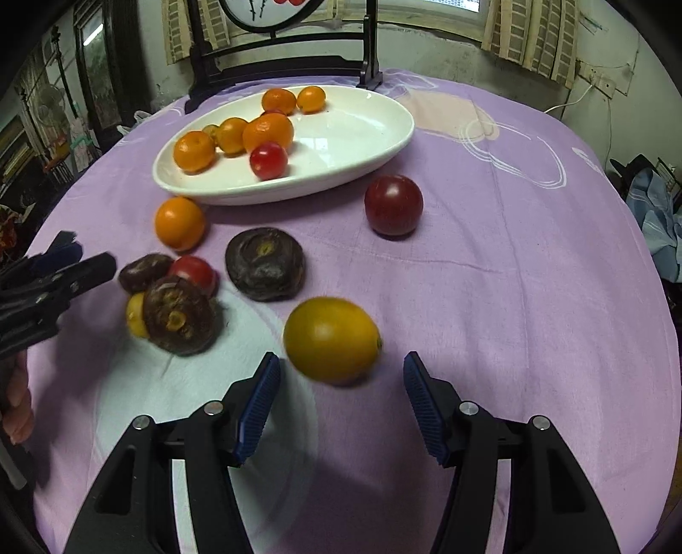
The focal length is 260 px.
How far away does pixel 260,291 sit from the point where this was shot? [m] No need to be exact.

0.13

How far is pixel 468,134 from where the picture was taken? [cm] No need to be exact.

24

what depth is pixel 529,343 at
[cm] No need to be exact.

12

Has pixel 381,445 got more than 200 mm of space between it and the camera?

no

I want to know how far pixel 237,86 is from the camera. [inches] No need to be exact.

16

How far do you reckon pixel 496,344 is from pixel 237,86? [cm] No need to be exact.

62

